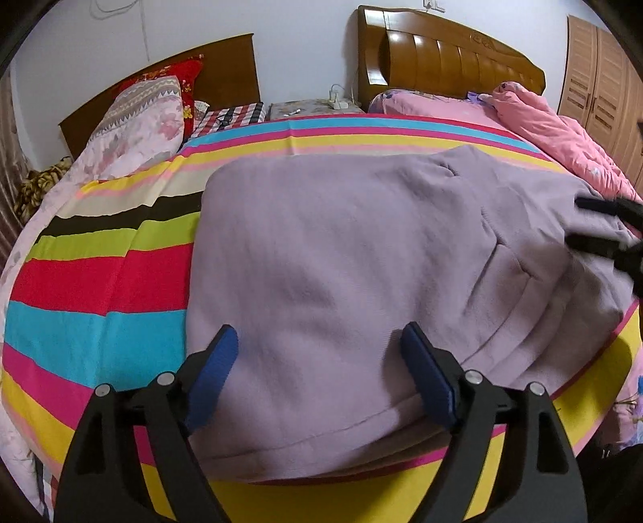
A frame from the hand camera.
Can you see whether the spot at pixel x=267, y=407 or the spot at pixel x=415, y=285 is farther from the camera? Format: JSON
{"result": "spot at pixel x=415, y=285"}
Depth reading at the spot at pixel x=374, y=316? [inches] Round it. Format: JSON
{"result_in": 4}
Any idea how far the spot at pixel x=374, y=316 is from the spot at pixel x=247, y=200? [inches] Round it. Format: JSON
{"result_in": 4}
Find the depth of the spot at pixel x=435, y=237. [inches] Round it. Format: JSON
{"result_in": 5}
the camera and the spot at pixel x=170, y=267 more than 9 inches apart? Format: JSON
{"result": false}
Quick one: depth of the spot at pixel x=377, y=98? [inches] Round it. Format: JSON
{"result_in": 44}
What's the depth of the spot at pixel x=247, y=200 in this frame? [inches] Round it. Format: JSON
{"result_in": 6}
